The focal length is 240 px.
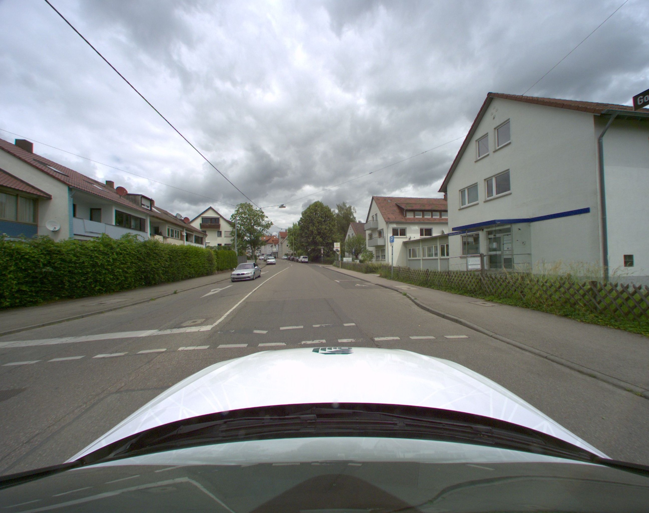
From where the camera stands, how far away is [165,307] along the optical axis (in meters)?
8.94

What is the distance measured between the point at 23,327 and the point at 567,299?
13832mm

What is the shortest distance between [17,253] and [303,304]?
10475 millimetres

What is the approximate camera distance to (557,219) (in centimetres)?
1094

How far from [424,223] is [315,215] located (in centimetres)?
3597

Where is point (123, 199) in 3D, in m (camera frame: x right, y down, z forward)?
(-20.25, -5.38, 23.95)

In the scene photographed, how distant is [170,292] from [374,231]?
30.3 metres

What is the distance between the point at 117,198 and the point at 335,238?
44386 mm

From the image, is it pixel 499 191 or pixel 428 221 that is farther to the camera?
pixel 428 221

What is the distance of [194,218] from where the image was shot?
50.3m

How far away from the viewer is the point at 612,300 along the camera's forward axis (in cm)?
503

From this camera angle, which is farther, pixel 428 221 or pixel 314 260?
pixel 314 260

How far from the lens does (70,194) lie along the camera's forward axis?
15634 mm

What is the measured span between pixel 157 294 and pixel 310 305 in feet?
30.0

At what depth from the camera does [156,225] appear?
2825cm

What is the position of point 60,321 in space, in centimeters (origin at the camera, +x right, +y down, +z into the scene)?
(-794, 194, 718)

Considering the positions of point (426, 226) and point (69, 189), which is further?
point (426, 226)

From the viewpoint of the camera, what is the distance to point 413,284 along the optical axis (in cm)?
1301

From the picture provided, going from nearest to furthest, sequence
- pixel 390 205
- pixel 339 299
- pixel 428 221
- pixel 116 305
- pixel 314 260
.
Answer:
pixel 339 299, pixel 116 305, pixel 428 221, pixel 390 205, pixel 314 260

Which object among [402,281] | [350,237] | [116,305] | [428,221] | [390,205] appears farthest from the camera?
[350,237]

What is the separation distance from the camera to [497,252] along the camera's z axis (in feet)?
38.4

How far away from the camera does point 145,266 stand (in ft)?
47.3

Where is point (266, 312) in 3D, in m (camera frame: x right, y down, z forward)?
(-1.81, 1.64, 6.99)
